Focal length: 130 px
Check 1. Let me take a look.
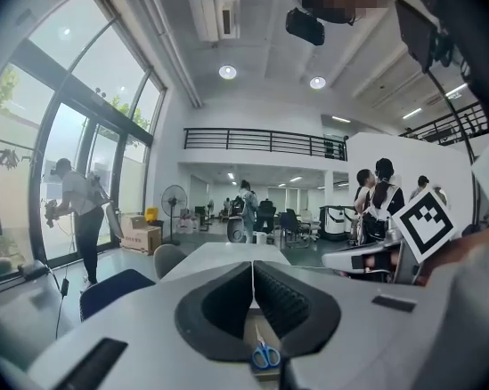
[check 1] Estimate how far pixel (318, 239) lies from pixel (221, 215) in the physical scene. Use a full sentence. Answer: From pixel (221, 215) to pixel (318, 239) it is 4.72 m.
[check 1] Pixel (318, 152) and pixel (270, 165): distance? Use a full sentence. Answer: As the crow flies, pixel (318, 152) to pixel (270, 165) is 1.94 m.
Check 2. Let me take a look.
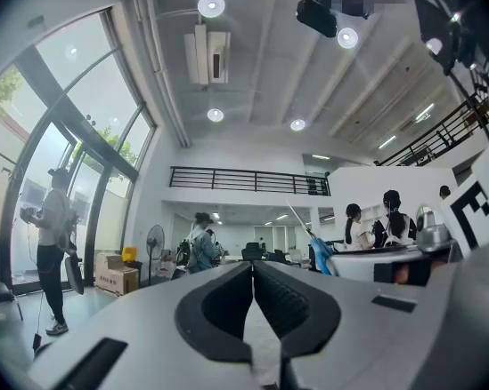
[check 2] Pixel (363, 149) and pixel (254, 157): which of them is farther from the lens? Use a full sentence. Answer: Of pixel (363, 149) and pixel (254, 157), the more remote from the camera is pixel (363, 149).
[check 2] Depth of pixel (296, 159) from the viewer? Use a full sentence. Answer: The range from the camera to pixel (296, 159) is 5.12 m.
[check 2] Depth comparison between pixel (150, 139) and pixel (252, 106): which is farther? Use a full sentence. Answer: Between pixel (150, 139) and pixel (252, 106), the object deeper in the scene is pixel (252, 106).
